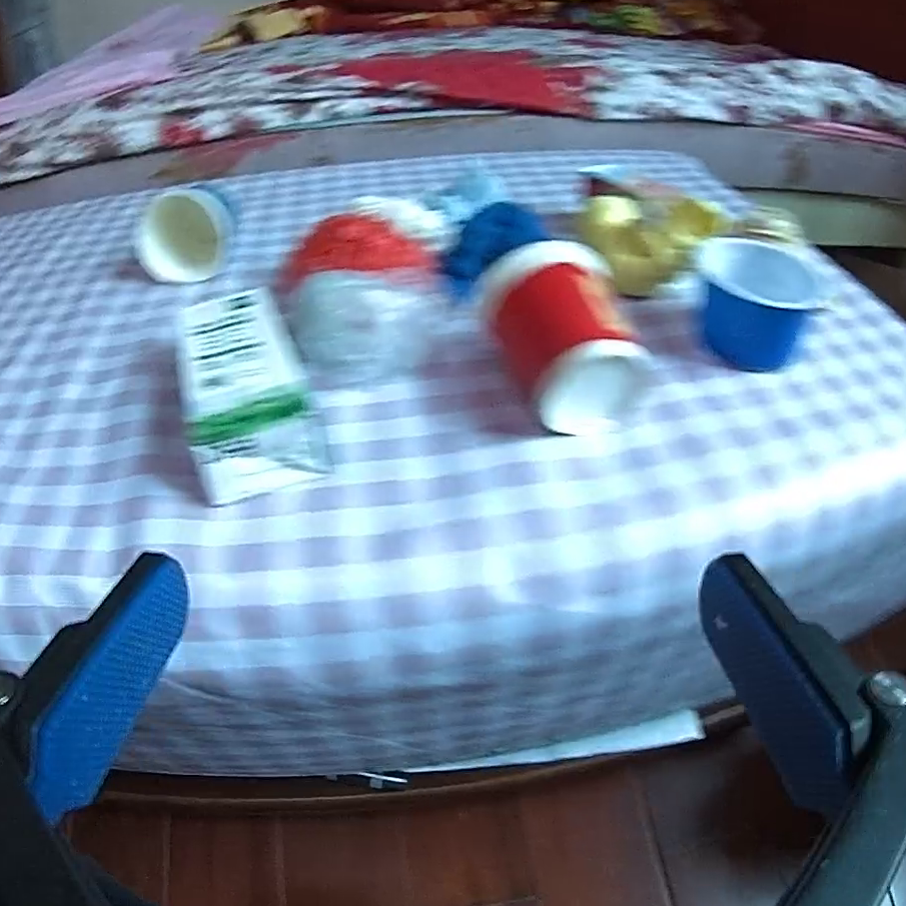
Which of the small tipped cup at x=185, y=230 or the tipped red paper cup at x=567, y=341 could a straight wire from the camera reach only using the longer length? the small tipped cup
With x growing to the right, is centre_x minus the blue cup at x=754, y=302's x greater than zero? no
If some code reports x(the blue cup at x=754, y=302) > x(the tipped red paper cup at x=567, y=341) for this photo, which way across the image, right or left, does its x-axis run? right
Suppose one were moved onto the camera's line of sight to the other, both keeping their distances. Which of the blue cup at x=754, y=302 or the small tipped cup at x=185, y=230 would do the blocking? the blue cup
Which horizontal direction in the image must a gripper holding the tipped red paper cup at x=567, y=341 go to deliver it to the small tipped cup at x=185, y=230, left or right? left
